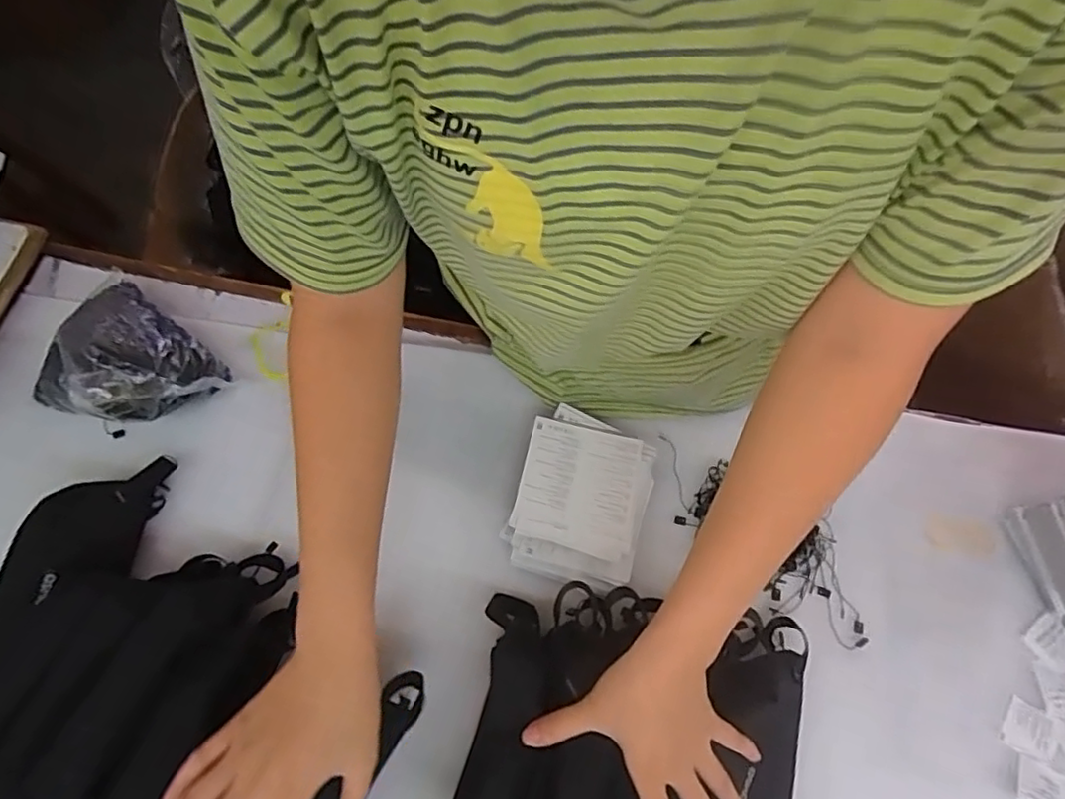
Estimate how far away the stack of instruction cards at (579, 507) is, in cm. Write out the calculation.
Endpoints: (599, 421), (555, 579)
Physical span ≈ 14.8 cm
Apparent span = √((599 - 555)² + (579 - 421)²) = 164 px
Focal length ≈ 630 px
Depth = focal length × physical span / apparent span = 630 × 14.8 / 164 = 56.9 cm
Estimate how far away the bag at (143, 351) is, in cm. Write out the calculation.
Endpoints: (93, 294), (210, 396)
Physical span ≈ 14.4 cm
Apparent span = √((210 - 93)² + (396 - 294)²) = 155 px
Depth = focal length × physical span / apparent span = 630 × 14.4 / 155 = 58.5 cm
